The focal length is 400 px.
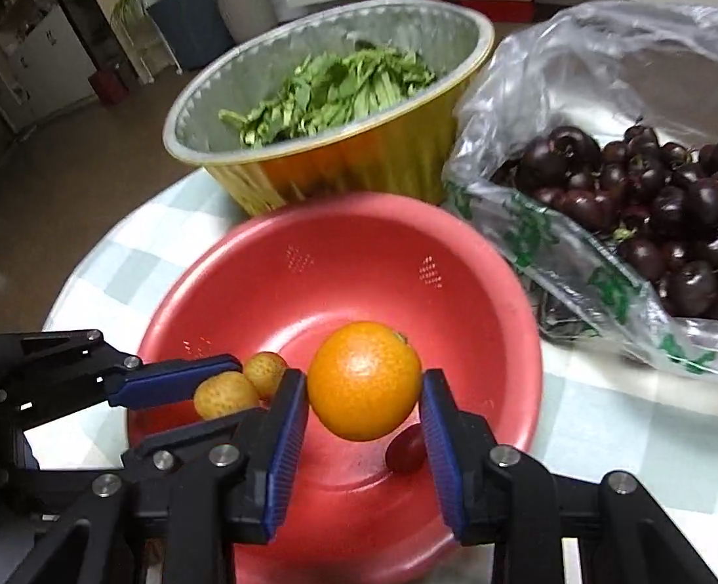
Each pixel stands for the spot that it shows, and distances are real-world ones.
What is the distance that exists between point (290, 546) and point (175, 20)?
2481mm

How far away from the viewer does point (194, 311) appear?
214 mm

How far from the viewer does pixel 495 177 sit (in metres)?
0.212

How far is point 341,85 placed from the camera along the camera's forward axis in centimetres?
28.6

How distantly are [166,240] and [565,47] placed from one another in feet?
1.139

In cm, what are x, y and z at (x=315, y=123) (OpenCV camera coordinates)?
(-3.3, -12.6, 28.2)

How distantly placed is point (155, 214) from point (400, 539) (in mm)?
373

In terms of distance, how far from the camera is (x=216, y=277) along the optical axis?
0.219m

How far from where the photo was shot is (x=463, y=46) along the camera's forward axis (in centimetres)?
25.8

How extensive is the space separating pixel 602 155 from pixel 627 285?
0.149m

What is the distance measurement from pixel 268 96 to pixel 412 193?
0.209 meters

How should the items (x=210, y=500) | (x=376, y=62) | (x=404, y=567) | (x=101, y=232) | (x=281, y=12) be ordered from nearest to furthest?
(x=210, y=500)
(x=404, y=567)
(x=376, y=62)
(x=101, y=232)
(x=281, y=12)

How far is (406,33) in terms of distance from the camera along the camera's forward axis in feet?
1.008

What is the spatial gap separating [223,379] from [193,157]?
0.425ft

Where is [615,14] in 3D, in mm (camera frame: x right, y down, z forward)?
(141, -151, 147)

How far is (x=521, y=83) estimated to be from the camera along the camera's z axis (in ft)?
0.614

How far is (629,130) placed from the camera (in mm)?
240

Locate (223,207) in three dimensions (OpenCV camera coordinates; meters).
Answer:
(-0.122, -0.075, 0.340)

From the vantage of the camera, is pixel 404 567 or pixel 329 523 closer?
pixel 404 567

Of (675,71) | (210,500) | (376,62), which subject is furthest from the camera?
(376,62)

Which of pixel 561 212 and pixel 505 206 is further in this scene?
pixel 561 212

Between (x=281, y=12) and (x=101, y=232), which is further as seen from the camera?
(x=281, y=12)

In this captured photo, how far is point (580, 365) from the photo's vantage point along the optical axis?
186 millimetres
